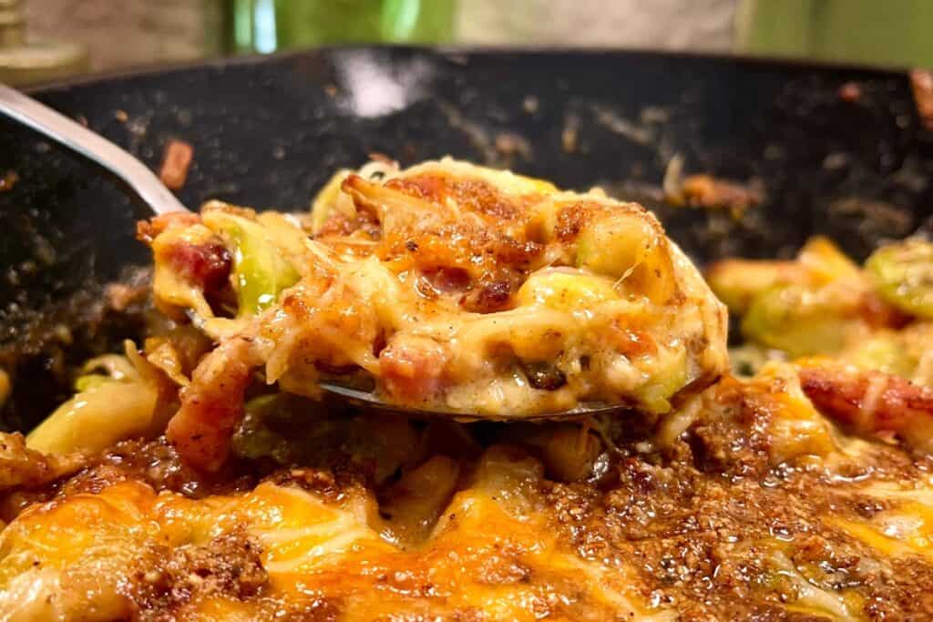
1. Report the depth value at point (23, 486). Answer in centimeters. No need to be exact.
Approximately 20 cm
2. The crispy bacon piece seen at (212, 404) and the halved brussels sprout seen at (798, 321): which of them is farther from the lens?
The halved brussels sprout
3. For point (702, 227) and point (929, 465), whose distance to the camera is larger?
Point (702, 227)
